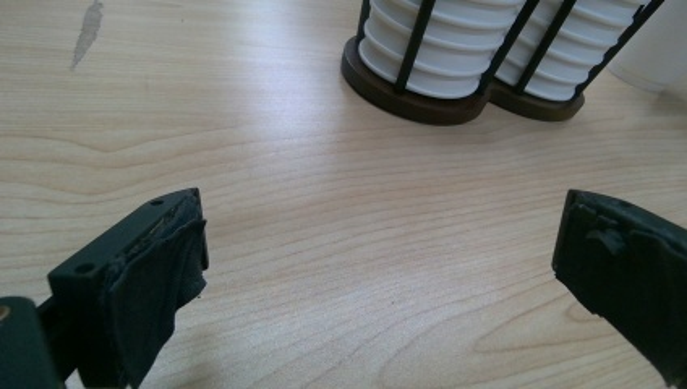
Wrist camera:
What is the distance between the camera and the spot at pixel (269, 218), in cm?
14.7cm.
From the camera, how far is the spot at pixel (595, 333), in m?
0.142m.
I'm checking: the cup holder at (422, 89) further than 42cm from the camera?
No.
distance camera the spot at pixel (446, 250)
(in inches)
6.1in.
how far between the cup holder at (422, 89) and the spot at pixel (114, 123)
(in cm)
16.5cm.
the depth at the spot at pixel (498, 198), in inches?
7.4in.
